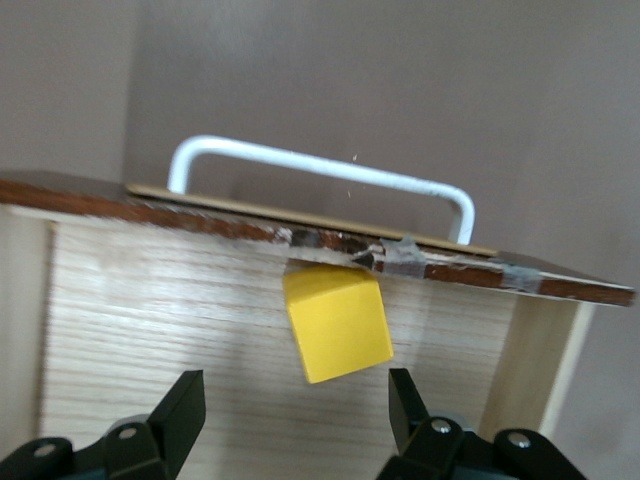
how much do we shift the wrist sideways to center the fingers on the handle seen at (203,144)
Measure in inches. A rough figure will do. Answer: I'd say 2 inches left.
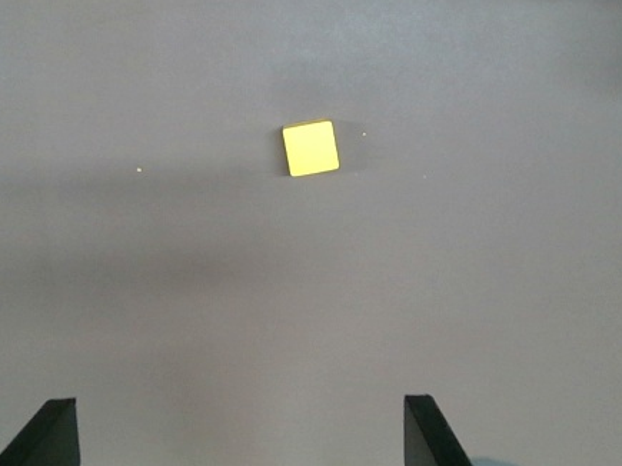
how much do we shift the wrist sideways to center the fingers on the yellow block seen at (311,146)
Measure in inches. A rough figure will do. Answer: I'd say 2 inches right.
